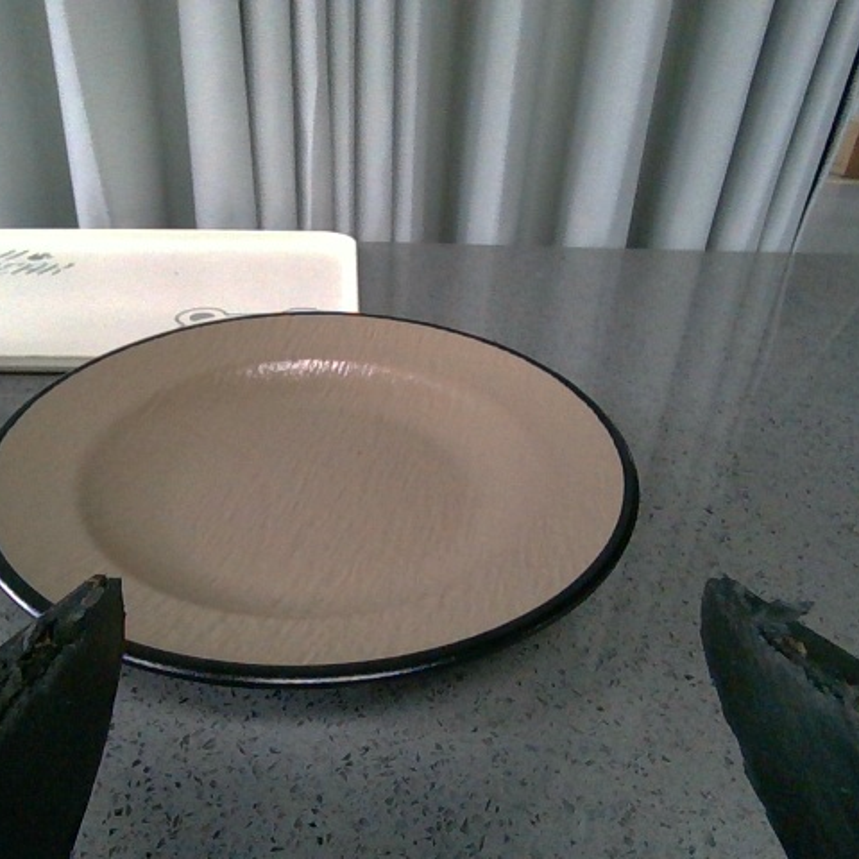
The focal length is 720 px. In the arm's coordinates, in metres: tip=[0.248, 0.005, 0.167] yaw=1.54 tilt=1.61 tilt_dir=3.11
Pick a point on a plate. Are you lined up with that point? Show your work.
Plate: pixel (321, 496)
Spot straight below the gripper: below the image
Offset right in the image ~ -0.018 m
Offset up in the image ~ 0.157 m
Image right, in the arm's axes = (cos(yaw), sin(yaw)) = (cos(1.54), sin(1.54)) = (0.031, 1.000)
Image up, in the arm's axes = (-sin(yaw), cos(yaw)) = (-1.000, 0.031)
Move = offset right * image right + offset up * image up = -0.018 * (0.031, 1.000) + 0.157 * (-1.000, 0.031) = (-0.158, -0.013) m
Goal = tip + move = (0.248, 0.005) + (-0.158, -0.013) = (0.090, -0.008) m
Length of the move = sqrt((-0.158)**2 + (-0.013)**2) = 0.159 m
Lined up (within 0.02 m)? 0.159 >= 0.02, so no
